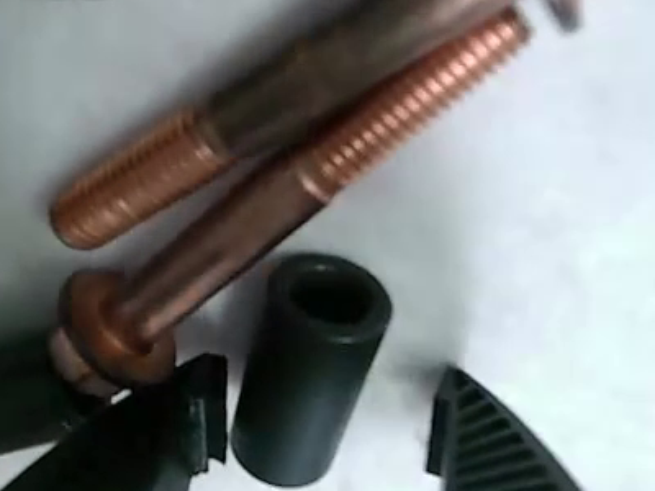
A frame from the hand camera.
Query: Can you tell how far the surface at <431, 172> is from the camera? No need to be exact.
Result: 10 cm
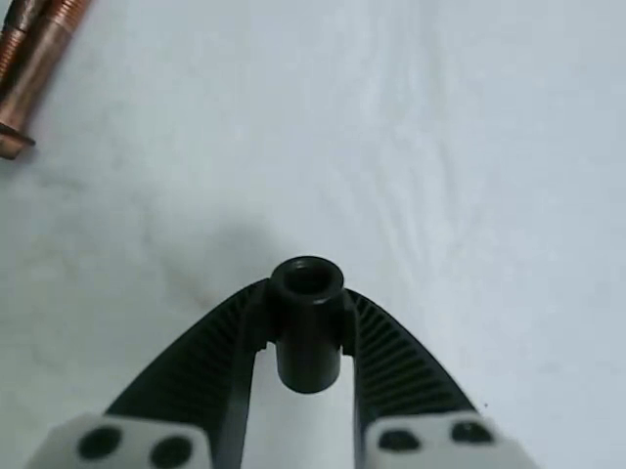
Query: Can you tell how far the surface at <121, 247> is from the camera? No need to be exact.
Result: 15 cm
